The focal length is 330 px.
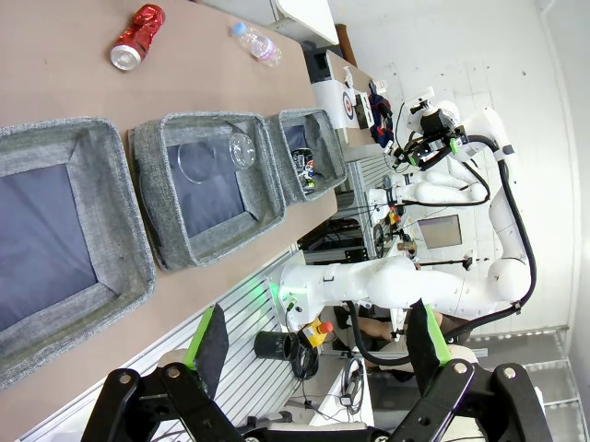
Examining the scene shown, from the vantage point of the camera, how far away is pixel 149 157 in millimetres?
414

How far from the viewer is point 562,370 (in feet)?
7.685

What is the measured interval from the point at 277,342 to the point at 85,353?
594 mm

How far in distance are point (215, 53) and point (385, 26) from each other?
3171 millimetres

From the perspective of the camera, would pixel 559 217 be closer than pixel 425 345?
No

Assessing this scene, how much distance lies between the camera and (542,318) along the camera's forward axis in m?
3.017

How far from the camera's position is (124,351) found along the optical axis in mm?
401

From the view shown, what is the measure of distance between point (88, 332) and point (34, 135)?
21.8cm

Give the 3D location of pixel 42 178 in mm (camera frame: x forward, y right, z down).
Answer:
(317, -308, -58)

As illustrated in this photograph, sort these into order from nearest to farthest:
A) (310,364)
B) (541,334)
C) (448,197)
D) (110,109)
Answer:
(110,109), (310,364), (448,197), (541,334)

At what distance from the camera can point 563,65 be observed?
2.154 m

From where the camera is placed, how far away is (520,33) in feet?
7.854

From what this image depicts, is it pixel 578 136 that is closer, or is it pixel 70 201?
pixel 70 201

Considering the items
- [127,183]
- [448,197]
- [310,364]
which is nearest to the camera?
[127,183]

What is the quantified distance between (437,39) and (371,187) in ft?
6.721

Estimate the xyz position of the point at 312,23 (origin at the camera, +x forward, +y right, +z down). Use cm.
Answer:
(117.8, 5.6, -82.0)

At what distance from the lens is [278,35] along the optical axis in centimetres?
90.0

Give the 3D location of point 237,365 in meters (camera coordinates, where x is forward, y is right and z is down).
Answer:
(0.813, -0.159, 0.362)

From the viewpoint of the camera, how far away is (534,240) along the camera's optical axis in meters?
2.898

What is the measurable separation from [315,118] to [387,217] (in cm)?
148.4

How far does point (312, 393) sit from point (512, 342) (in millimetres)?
3347

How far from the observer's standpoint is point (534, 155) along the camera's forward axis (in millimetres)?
2689

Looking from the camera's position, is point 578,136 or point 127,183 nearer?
point 127,183
